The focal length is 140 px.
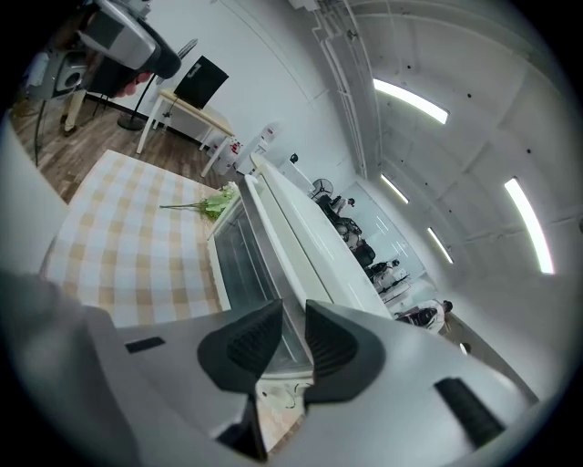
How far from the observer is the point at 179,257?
261 mm

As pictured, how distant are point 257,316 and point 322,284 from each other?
0.085 metres

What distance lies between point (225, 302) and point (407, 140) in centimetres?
464.1

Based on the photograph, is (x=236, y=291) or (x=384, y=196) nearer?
(x=236, y=291)

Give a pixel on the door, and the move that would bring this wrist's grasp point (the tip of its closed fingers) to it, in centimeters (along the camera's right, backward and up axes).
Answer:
[241,264], offset (-9.9, -15.4, -0.7)

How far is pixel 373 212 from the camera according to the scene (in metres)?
4.731

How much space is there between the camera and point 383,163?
14.203 ft

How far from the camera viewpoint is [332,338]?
0.070 meters

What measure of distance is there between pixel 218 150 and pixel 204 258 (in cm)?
180.7

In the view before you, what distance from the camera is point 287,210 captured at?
19.7cm

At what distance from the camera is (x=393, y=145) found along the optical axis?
3.256 metres

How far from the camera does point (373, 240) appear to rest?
4569mm

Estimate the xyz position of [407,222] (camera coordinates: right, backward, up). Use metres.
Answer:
(4.050, -4.149, 0.431)

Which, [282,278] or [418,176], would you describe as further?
[418,176]

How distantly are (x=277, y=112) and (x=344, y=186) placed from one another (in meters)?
4.051

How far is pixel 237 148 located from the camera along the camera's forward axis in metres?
2.043

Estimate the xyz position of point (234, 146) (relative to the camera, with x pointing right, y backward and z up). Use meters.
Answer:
(-1.021, -1.990, 1.480)

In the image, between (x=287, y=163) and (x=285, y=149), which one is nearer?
(x=287, y=163)
